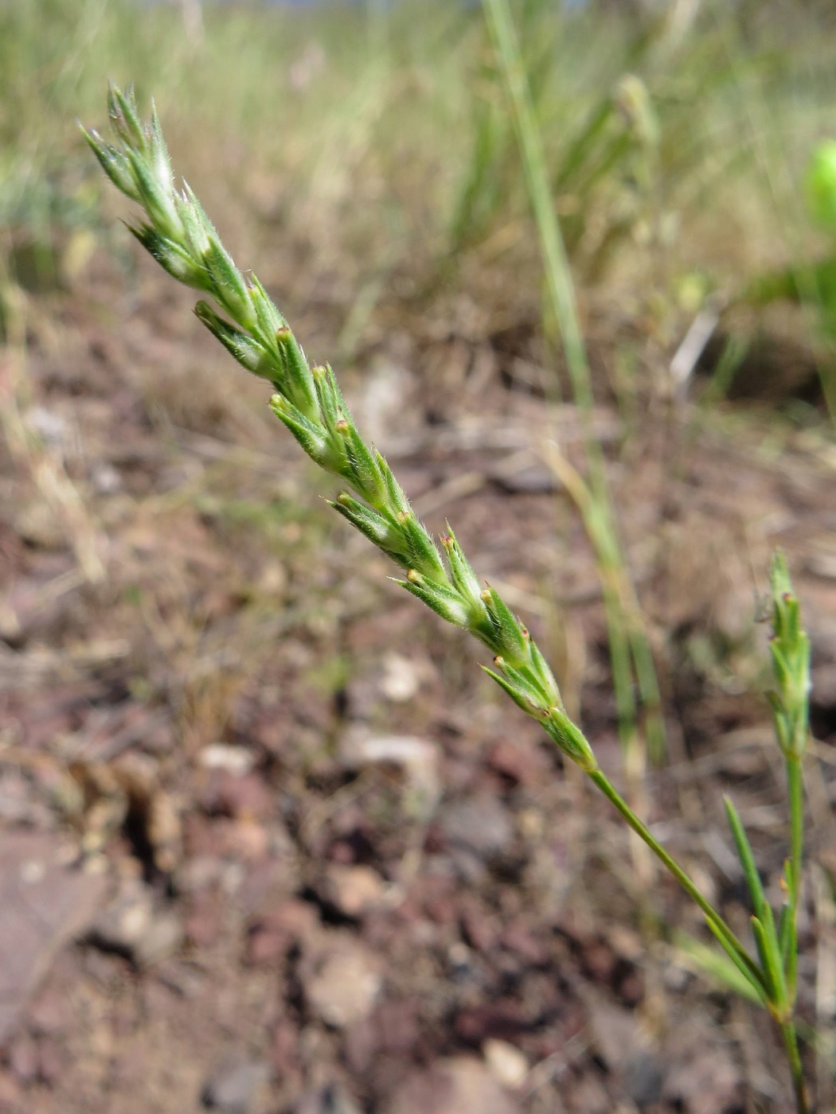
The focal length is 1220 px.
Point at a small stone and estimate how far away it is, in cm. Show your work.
Position in the image: (343, 983)
Edges: (334, 1027), (353, 940)
Apparent size = √((353 - 334)² + (1027 - 940)²) = 89 px
True size ≈ 1.1 cm
Distance from the camera = focal length × true size / apparent size = 1220 × 1.1 / 89 = 15.1 cm
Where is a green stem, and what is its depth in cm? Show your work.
Position in the image: (794, 865)
Edges: (791, 1002), (794, 755)
Apparent size = √((794 - 791)² + (1002 - 755)²) = 247 px
True size ≈ 1.7 cm
Distance from the camera = focal length × true size / apparent size = 1220 × 1.7 / 247 = 8.4 cm
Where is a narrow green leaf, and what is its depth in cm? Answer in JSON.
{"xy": [746, 858], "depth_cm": 8.7}
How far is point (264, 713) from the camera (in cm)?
18.2
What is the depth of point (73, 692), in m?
0.183
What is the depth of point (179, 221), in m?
0.072
